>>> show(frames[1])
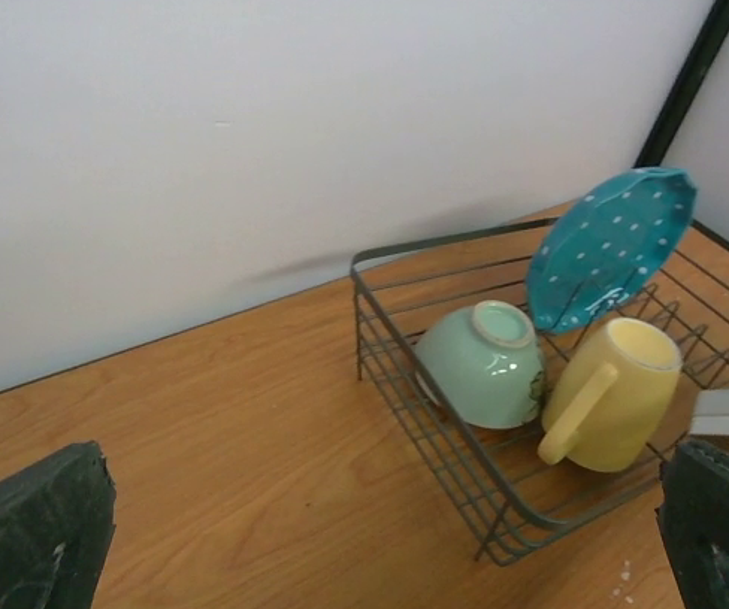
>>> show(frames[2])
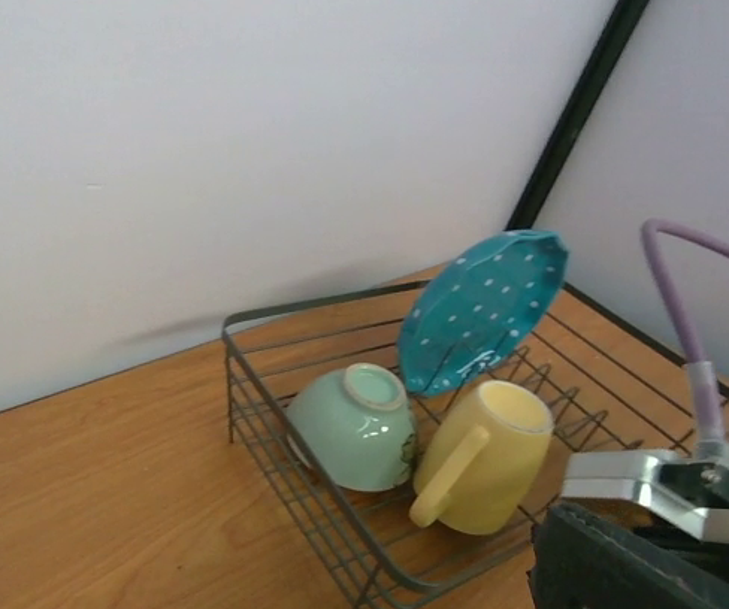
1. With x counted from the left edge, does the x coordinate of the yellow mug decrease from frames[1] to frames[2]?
yes
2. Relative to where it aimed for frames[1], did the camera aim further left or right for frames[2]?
right
